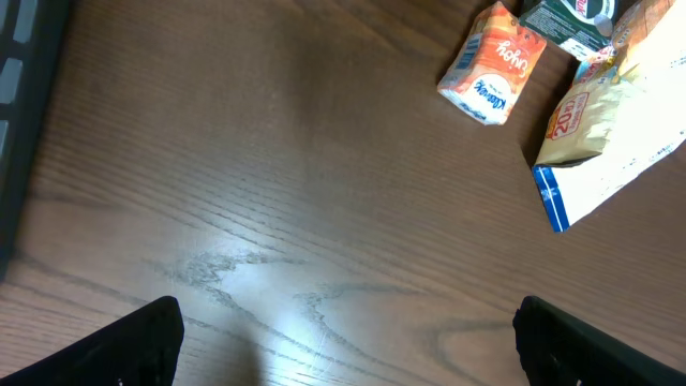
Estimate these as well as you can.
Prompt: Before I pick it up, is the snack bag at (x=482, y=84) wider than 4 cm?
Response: Yes

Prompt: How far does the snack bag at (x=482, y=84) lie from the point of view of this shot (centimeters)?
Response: 24.7 cm

